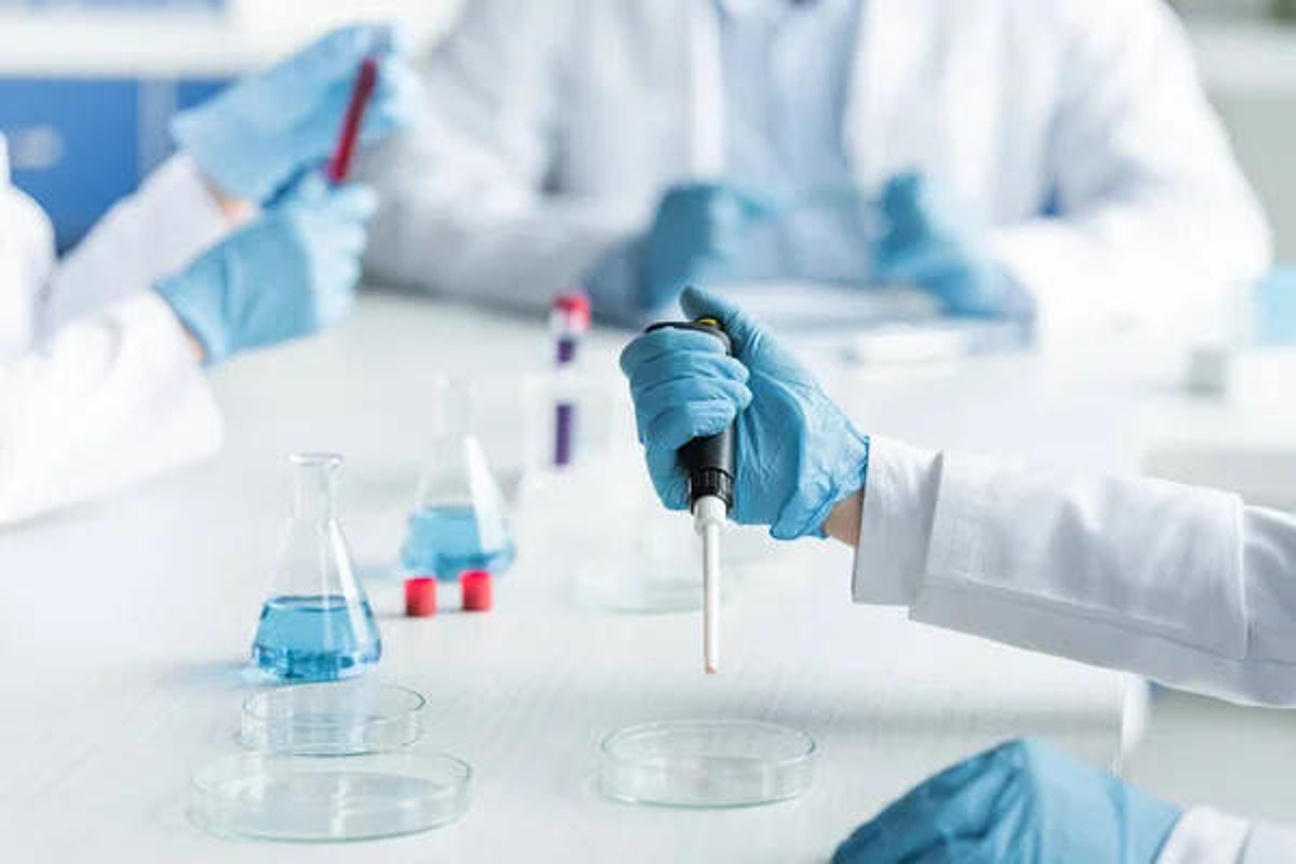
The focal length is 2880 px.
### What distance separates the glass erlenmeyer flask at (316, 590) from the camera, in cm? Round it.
Maybe 165 cm.

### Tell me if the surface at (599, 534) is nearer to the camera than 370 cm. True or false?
True.

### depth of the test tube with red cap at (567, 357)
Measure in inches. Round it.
90 in.

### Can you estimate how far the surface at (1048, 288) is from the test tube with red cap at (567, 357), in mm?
They're about 662 mm apart.

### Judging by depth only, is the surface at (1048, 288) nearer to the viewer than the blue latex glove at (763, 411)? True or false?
False.

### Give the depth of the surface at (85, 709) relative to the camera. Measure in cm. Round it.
The depth is 159 cm.

